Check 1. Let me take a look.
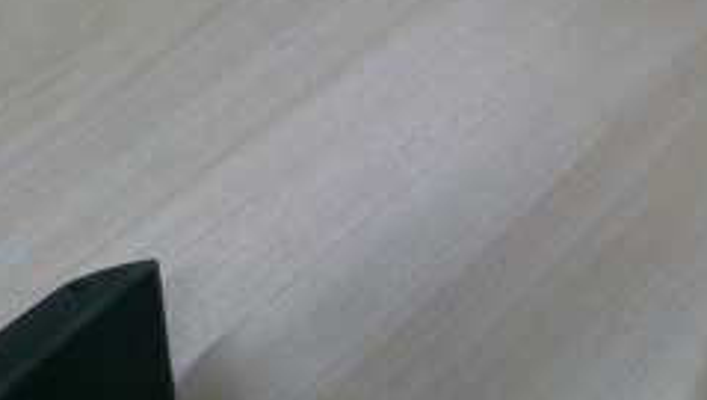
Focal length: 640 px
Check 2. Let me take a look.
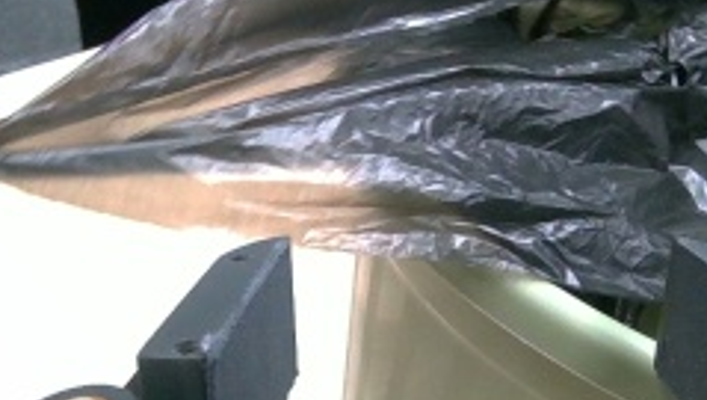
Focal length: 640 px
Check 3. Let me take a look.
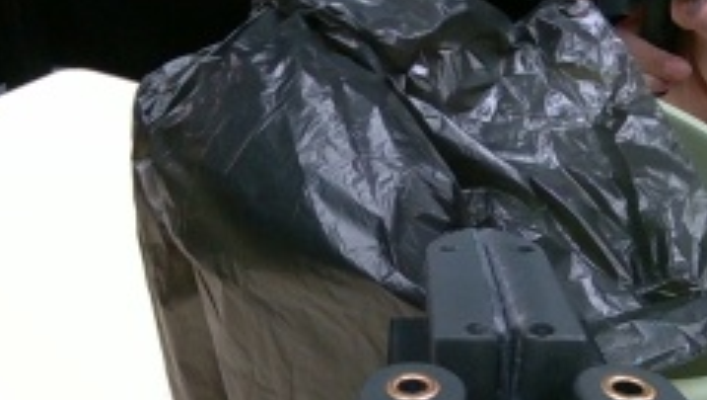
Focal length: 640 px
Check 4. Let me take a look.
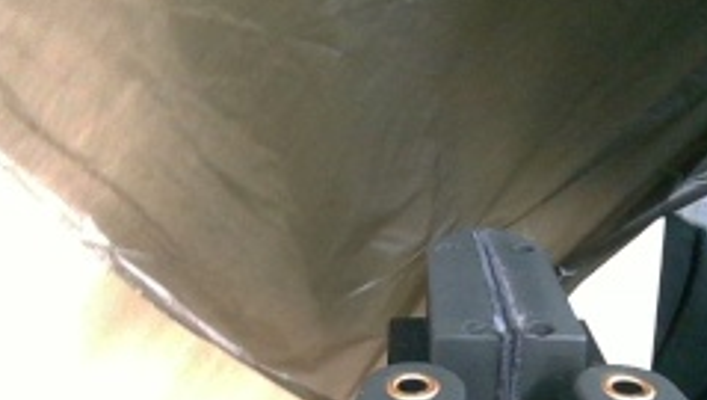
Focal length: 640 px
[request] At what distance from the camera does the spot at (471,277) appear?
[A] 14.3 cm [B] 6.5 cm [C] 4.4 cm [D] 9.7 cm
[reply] [D]
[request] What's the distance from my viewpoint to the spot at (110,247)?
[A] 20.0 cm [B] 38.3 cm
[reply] [A]
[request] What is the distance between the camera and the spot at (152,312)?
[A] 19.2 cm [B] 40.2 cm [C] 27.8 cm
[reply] [A]
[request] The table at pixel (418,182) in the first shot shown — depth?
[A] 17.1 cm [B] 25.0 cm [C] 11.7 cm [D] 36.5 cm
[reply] [C]
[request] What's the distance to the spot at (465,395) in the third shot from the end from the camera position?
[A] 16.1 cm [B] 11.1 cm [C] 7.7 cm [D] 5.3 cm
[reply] [A]
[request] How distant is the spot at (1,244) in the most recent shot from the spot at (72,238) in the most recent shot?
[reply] 1.8 cm.
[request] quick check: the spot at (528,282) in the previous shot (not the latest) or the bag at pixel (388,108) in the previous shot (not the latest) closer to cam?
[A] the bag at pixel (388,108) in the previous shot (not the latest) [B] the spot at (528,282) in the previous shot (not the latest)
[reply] [B]
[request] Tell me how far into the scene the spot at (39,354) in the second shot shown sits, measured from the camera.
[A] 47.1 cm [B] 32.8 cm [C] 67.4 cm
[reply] [B]
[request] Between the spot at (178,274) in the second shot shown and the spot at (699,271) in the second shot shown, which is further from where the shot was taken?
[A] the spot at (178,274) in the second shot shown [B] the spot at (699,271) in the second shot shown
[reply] [A]
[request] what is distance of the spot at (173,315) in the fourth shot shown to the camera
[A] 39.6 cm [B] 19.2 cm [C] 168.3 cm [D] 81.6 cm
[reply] [B]
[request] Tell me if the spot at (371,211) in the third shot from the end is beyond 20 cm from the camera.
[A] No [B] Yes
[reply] [A]
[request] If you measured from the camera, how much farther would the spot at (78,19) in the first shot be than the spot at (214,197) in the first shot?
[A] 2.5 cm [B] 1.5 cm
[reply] [A]
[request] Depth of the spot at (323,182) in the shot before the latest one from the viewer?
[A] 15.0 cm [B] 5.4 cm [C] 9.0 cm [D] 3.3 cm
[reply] [A]
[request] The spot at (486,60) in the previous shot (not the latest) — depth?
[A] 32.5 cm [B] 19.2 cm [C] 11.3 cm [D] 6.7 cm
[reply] [B]
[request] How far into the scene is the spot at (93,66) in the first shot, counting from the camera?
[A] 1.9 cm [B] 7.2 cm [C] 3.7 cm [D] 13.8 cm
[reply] [D]
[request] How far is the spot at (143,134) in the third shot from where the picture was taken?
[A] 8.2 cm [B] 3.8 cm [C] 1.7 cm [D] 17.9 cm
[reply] [D]
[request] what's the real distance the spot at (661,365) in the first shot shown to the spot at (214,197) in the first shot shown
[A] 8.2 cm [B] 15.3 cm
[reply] [A]
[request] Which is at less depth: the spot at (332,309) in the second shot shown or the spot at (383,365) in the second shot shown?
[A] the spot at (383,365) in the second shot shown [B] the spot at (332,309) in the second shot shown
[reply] [A]
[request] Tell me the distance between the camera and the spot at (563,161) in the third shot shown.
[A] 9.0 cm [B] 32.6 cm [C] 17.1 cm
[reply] [C]
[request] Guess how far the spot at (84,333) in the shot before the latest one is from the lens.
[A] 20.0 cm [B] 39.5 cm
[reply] [B]
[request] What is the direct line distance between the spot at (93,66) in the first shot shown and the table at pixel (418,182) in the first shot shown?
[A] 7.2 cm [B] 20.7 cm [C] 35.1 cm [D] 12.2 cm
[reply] [A]
